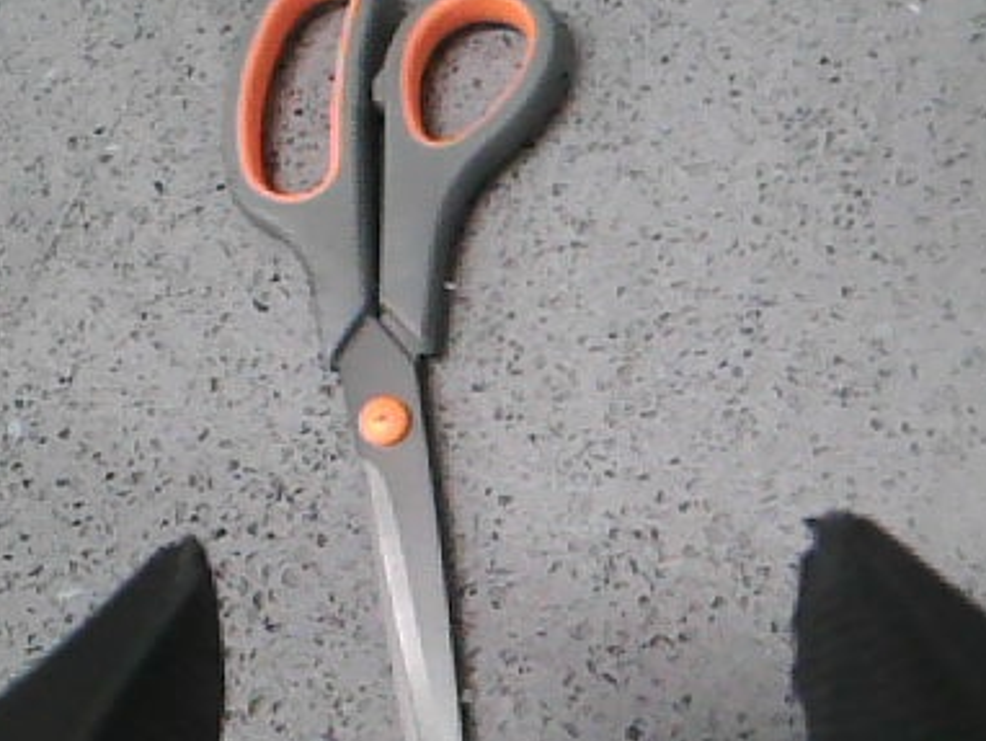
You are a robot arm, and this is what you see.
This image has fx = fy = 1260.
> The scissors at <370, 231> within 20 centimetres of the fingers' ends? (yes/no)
yes
